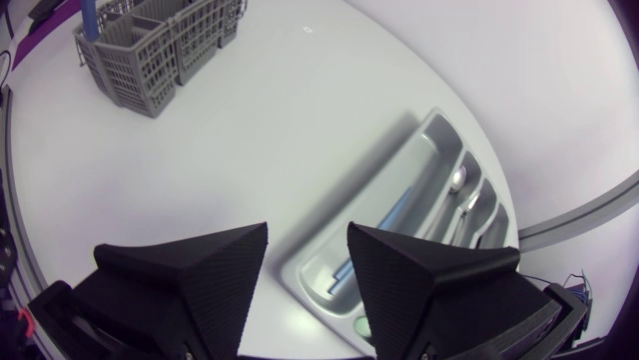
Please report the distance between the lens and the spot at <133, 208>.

Roughly 18.8 centimetres from the viewpoint.

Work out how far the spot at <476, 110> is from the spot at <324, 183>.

About 57.3 centimetres apart.

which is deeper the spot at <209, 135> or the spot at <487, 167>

It's the spot at <487, 167>.

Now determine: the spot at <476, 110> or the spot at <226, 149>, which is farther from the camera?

The spot at <476, 110>, I'd say.

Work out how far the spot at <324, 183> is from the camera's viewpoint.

Looks like 27.6 centimetres.

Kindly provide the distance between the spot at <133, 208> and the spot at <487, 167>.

Roughly 68.7 centimetres in a straight line.

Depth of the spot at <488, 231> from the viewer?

Roughly 34.1 centimetres.

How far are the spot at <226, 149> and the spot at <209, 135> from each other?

Straight line: 2.9 centimetres.

